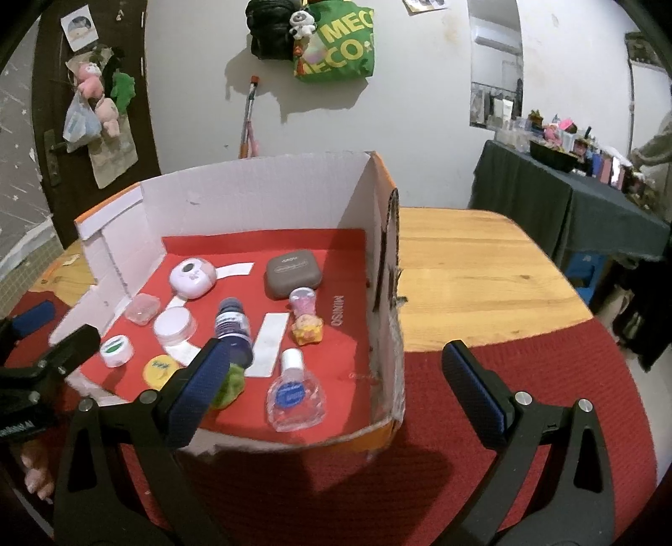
Prompt: Point to the brown case, then give the depth in cm.
Response: x=293, y=273, 22.3 centimeters

Prompt: Which lies at the greater depth: pixel x=478, y=419 or the wooden table at x=482, y=269? Reply in plain English.
Response: Comparing the wooden table at x=482, y=269 and pixel x=478, y=419, the more distant object is the wooden table at x=482, y=269.

Prompt: Estimate the distance between the camera and the dark blue bottle at x=233, y=331. Reply in plain English.
Response: Looking through the camera, the dark blue bottle at x=233, y=331 is about 16.1 centimeters away.

Prompt: Point to a red mat, then give the depth in cm.
Response: x=462, y=427, 12.2 centimeters

